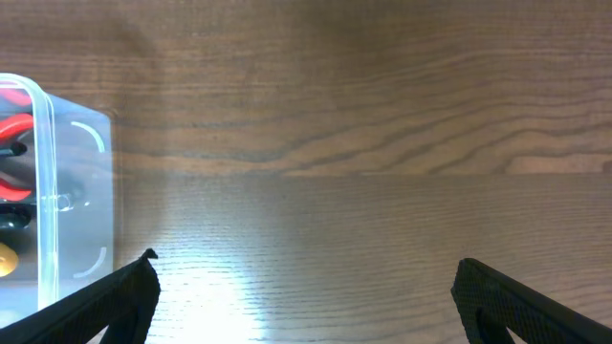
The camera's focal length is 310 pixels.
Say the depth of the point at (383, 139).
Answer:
30.0 centimeters
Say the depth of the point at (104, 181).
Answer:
28.9 centimeters
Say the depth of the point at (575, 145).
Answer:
30.9 centimeters
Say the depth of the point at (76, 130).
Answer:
28.5 centimeters
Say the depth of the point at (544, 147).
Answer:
30.8 centimeters
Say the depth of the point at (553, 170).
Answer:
30.9 centimeters
